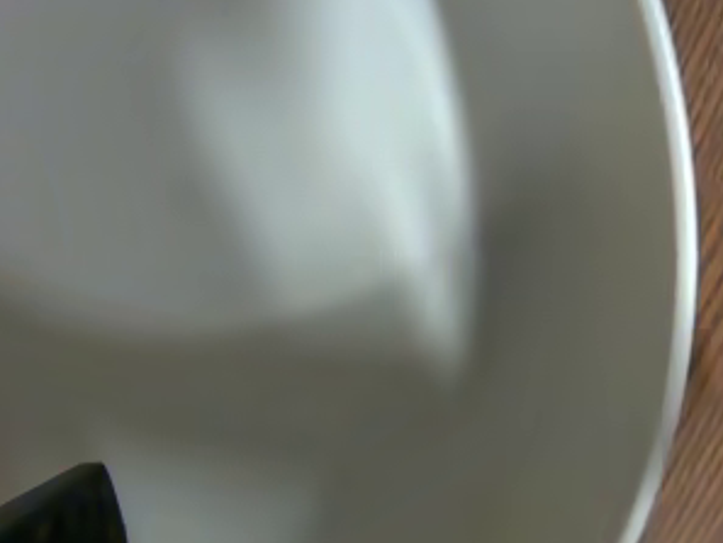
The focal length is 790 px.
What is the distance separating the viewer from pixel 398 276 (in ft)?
0.49

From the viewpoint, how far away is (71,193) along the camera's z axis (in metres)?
0.18

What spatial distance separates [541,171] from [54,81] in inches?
4.01

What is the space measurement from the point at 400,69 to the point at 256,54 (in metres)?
0.03

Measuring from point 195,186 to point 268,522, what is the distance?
2.99 inches

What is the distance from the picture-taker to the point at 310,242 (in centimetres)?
15.6

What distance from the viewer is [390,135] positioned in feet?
0.46

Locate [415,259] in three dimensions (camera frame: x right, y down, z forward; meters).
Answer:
(0.010, -0.002, 0.147)

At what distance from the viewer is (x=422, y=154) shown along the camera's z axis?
140 mm

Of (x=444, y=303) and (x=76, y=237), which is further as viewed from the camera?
(x=76, y=237)

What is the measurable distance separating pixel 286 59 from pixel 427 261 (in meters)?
0.04

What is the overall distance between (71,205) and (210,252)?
0.03 meters

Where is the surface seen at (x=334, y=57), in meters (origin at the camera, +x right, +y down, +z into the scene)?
(-0.004, -0.038, 0.141)

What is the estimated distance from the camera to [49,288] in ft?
0.61

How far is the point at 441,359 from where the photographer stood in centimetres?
15.2

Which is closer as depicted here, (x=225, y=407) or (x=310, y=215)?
(x=310, y=215)

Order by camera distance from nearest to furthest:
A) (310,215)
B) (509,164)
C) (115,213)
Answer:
(509,164) < (310,215) < (115,213)

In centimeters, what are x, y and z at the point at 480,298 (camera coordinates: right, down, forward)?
(2.2, 0.5, 14.4)

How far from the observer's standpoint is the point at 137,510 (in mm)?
199

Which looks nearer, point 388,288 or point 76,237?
point 388,288

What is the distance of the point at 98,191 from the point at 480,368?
0.09m

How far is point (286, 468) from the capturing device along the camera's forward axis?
0.18 meters

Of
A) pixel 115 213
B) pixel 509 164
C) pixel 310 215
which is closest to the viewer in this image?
pixel 509 164
